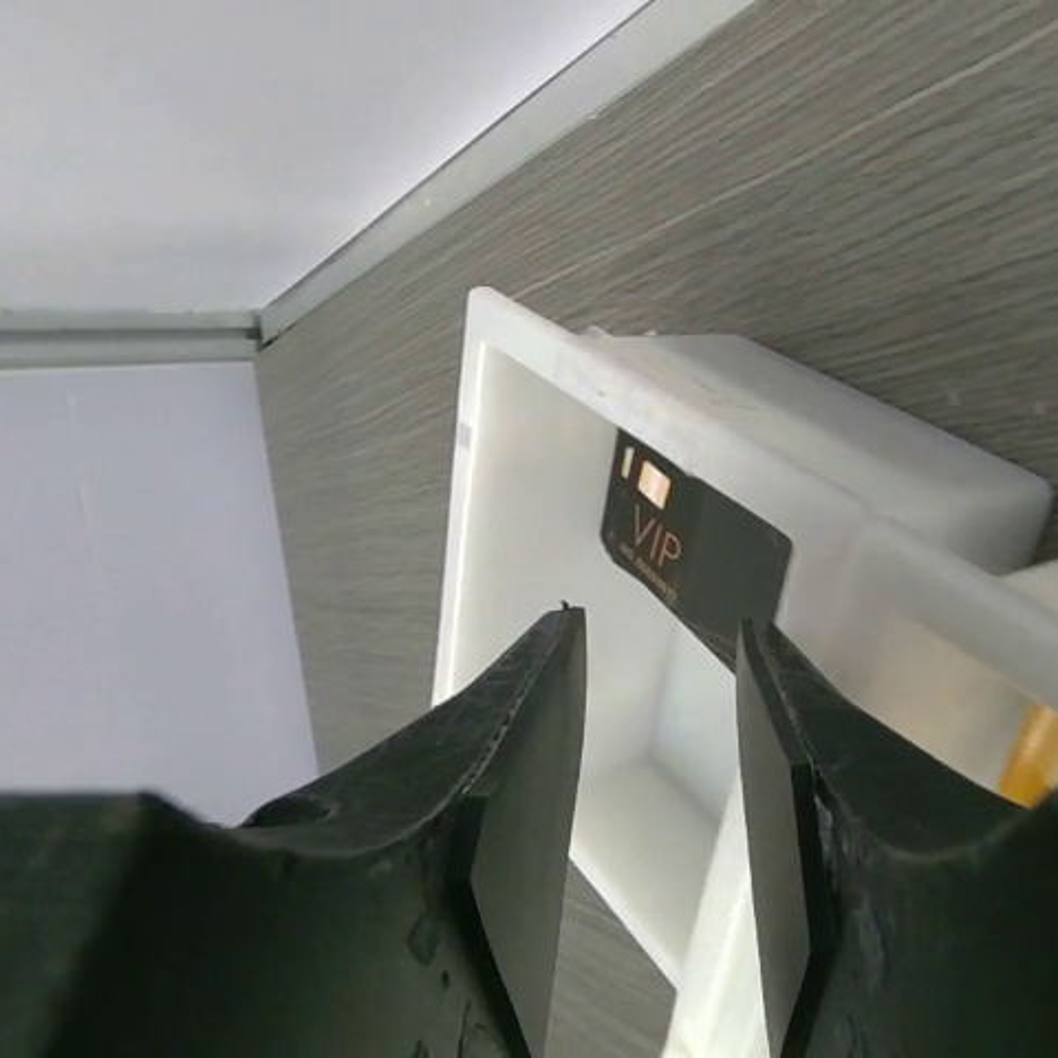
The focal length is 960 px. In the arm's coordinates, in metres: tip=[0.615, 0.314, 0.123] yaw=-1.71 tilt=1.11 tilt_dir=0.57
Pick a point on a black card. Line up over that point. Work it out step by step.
Black card: pixel (708, 556)
Spot straight below the gripper: (999, 577)
Error right in the image: about -0.047 m
Error up in the image: about 0.003 m
Image right, in the arm's axes = (cos(yaw), sin(yaw)) = (cos(-1.71), sin(-1.71)) = (-0.139, -0.990)
Image up, in the arm's axes = (-sin(yaw), cos(yaw)) = (0.990, -0.139)
Move = error right * image right + error up * image up = -0.047 * (-0.139, -0.990) + 0.003 * (0.990, -0.139) = (0.010, 0.046) m
Goal = tip + move = (0.615, 0.314) + (0.010, 0.046) = (0.625, 0.360) m
Distance to move = sqrt(0.010^2 + 0.046^2) = 0.047 m
Lined up already (within 0.02 m)? 0.047 >= 0.02, so no
